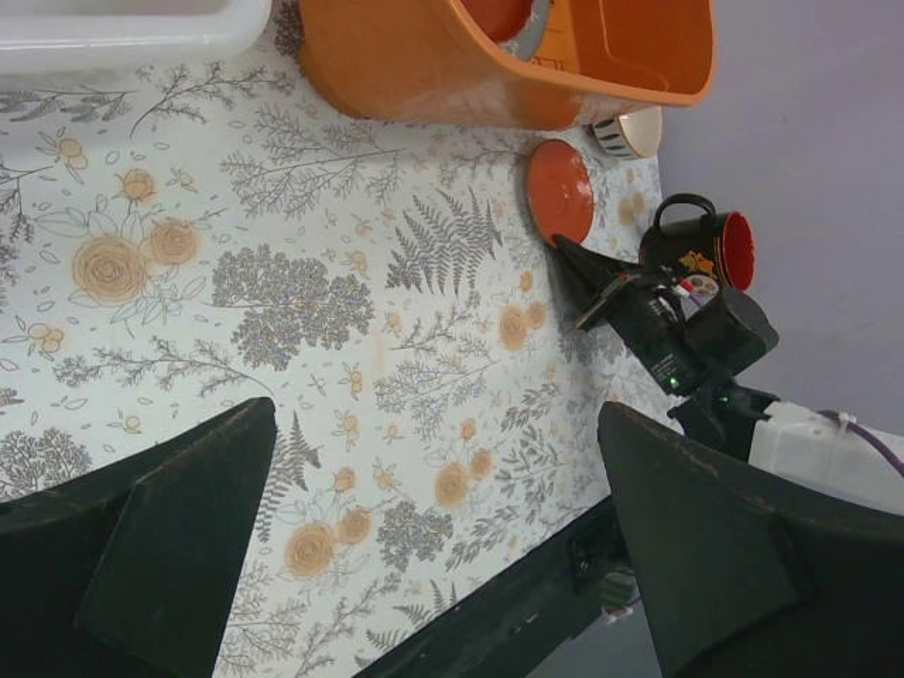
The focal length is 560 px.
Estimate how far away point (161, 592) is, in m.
0.09
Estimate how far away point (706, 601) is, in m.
0.09
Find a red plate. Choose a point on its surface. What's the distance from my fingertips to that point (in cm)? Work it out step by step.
Where the fingertips would meet: pixel (435, 411), depth ~ 14.9 cm
Red plate: pixel (560, 191), depth ~ 60.7 cm
Forward = object depth - fingertip depth = 60.7 - 14.9 = 45.8 cm
Right of the fingertips ~ 13.2 cm
Down from the fingertips ~ -18.6 cm
Total distance = sqrt(forward**2 + right**2 + down**2) = sqrt(45.8**2 + 13.2**2 + (-18.6)**2) = 51.2 cm
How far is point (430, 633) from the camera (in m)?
0.49
